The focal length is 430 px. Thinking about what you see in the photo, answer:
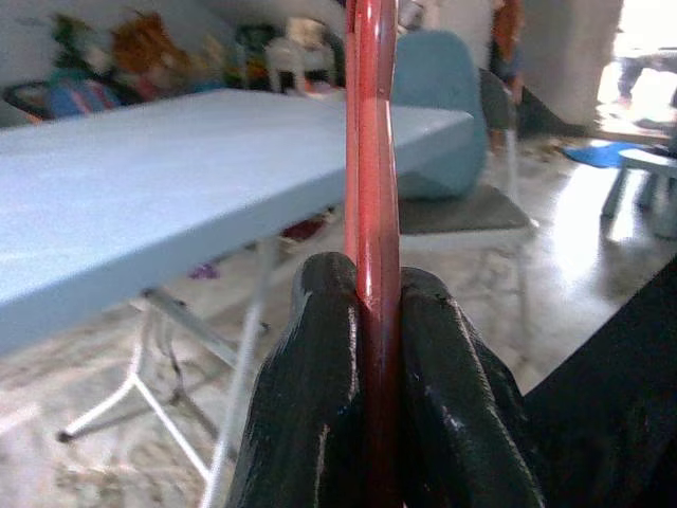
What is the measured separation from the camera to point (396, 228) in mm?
87

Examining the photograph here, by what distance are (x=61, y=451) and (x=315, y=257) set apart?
1178 millimetres

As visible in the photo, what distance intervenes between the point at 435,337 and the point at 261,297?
0.661m

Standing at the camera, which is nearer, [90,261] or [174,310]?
[90,261]

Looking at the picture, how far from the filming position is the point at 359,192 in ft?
0.297

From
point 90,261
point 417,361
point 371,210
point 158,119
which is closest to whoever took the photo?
point 417,361

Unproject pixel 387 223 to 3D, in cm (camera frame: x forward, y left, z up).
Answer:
(8.5, -0.9, 0.6)

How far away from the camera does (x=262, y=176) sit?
1.567 ft

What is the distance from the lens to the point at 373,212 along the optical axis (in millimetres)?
86

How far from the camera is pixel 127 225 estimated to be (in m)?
0.388

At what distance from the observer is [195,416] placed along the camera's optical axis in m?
1.042

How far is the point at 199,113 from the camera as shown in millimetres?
849

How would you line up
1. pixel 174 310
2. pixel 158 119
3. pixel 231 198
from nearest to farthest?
pixel 231 198
pixel 174 310
pixel 158 119

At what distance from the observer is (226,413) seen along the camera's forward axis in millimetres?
729

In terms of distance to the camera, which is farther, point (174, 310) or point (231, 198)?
point (174, 310)

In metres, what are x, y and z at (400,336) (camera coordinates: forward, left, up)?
(0.073, -0.010, -0.014)

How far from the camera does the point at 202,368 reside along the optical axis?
118.3 centimetres

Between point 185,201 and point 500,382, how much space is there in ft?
1.366

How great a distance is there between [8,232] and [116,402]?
849 mm

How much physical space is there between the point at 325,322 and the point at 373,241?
0.068 ft

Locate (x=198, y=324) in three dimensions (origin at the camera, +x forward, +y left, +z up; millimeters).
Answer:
(697, 236, -117)

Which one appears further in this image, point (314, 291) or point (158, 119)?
point (158, 119)

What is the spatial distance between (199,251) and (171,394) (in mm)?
867
